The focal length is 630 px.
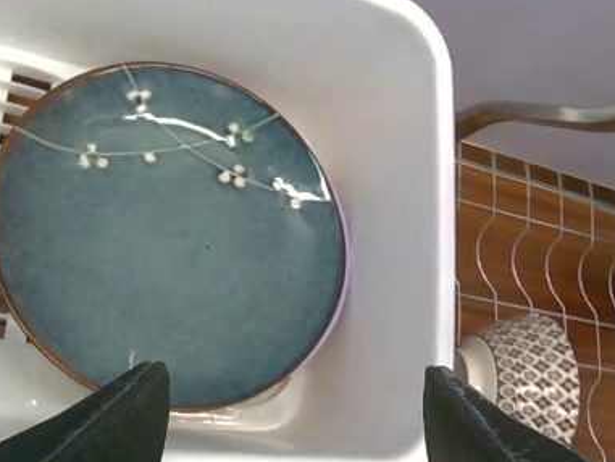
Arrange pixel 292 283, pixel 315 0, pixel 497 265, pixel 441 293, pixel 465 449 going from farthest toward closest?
pixel 497 265
pixel 292 283
pixel 315 0
pixel 441 293
pixel 465 449

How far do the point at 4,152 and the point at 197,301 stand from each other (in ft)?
0.432

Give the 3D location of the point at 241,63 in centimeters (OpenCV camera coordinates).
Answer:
(-4.3, -11.0, 42.5)

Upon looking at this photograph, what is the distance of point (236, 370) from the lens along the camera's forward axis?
36.9cm

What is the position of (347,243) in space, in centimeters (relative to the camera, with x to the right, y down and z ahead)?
(2.7, 0.9, 42.4)

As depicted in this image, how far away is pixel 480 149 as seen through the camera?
0.539 metres

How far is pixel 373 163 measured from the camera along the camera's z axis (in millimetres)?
418

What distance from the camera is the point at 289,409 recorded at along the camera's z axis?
43.1 centimetres

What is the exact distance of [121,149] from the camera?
1.257 ft

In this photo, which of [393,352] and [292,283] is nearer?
[393,352]

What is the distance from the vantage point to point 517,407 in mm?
388

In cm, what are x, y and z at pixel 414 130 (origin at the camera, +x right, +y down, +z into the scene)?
(6.5, -6.1, 38.5)

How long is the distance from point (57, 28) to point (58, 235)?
14.3cm

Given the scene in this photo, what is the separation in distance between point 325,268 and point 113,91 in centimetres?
16.8

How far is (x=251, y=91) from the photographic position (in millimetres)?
450

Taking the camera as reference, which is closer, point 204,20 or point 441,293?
point 441,293

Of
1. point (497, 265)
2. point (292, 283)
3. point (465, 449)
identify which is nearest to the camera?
point (465, 449)

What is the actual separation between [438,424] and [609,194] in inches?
21.76

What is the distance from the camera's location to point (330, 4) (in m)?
0.375

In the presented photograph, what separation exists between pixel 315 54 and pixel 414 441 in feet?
0.811

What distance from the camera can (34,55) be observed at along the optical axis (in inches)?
16.81

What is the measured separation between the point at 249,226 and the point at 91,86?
0.124 metres

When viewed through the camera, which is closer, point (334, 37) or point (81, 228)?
point (81, 228)
